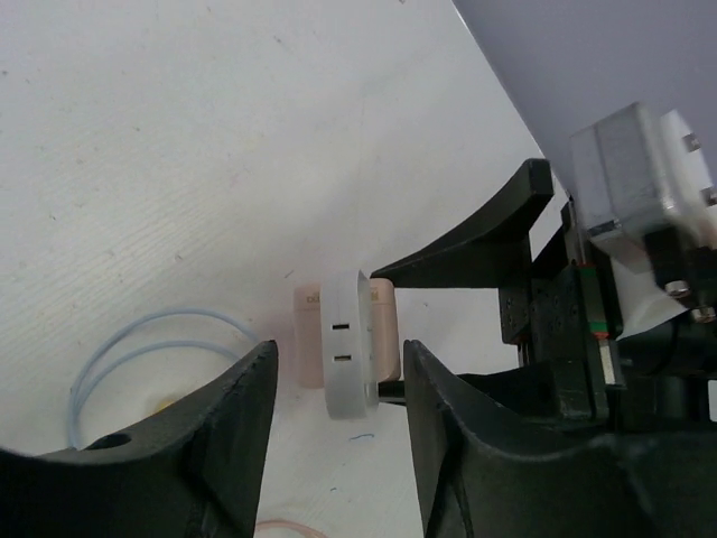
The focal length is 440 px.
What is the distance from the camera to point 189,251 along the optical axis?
304mm

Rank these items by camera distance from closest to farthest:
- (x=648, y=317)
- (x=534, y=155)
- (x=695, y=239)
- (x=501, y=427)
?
(x=501, y=427), (x=695, y=239), (x=648, y=317), (x=534, y=155)

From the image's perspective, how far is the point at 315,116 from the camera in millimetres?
384

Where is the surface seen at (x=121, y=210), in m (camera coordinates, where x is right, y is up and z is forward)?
(-0.160, 0.041, 0.284)

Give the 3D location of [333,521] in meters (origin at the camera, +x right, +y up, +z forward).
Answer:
(-0.025, -0.188, 0.328)

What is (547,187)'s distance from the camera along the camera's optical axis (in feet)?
0.618

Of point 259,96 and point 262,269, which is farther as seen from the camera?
point 259,96

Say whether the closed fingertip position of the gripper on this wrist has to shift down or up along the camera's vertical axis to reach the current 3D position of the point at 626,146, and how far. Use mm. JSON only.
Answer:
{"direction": "up", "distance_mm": 62}

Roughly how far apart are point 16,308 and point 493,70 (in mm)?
556

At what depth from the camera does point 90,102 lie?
11.20 inches

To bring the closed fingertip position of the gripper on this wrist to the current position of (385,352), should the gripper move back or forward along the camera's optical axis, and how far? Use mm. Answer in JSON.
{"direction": "forward", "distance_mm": 82}

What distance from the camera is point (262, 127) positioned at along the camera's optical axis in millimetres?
353

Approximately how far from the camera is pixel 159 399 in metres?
0.277

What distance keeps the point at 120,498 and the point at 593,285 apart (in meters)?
0.169

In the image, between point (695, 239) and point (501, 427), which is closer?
point (501, 427)

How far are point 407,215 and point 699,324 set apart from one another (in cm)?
27.1

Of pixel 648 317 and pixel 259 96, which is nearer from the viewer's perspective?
pixel 648 317

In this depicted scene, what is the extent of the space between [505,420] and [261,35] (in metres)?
0.384

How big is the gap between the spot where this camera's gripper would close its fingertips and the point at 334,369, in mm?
58

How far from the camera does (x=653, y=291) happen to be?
0.151m

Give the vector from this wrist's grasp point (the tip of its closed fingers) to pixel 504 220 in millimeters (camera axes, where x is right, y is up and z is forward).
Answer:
(74, 49, 58)

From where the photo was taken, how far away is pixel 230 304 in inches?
12.36

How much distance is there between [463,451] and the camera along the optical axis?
67 millimetres

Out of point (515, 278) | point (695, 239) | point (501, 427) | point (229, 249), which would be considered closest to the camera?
point (501, 427)

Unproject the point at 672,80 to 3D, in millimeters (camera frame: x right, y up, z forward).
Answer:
(355, 223, 500)

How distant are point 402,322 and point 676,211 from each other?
294 millimetres

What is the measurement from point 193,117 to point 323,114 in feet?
0.378
